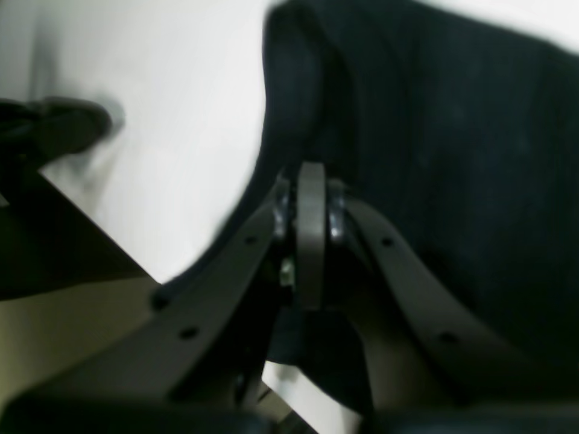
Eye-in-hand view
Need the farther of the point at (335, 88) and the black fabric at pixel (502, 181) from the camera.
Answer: point at (335, 88)
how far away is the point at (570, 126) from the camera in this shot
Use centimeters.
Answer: 15
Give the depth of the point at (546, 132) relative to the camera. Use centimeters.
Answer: 15
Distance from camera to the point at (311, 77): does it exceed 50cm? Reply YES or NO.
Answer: NO
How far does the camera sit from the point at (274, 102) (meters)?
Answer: 0.23
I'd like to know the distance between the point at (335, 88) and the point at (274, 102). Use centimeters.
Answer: 5
